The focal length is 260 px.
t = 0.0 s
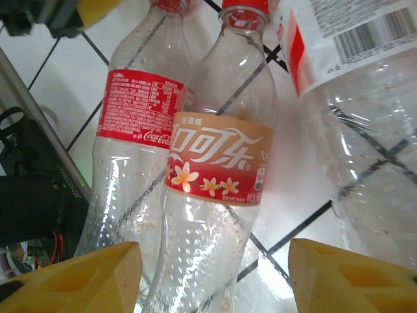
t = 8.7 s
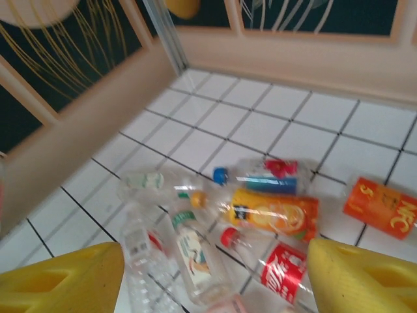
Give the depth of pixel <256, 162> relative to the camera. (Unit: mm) 434 millimeters
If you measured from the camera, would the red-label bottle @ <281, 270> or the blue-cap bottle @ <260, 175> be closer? the red-label bottle
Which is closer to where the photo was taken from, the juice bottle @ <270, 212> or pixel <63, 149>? the juice bottle @ <270, 212>
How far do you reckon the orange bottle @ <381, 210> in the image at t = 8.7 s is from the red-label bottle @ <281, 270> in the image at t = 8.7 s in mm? 149 millimeters
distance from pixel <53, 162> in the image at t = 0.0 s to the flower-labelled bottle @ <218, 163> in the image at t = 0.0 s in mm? 210 millimeters
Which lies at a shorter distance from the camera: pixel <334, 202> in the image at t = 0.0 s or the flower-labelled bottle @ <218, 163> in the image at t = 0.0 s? the flower-labelled bottle @ <218, 163> in the image at t = 0.0 s
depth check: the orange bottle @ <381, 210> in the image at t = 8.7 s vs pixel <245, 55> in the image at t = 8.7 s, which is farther pixel <245, 55> in the image at t = 8.7 s
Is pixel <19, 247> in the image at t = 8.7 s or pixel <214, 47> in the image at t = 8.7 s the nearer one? pixel <19, 247> in the image at t = 8.7 s
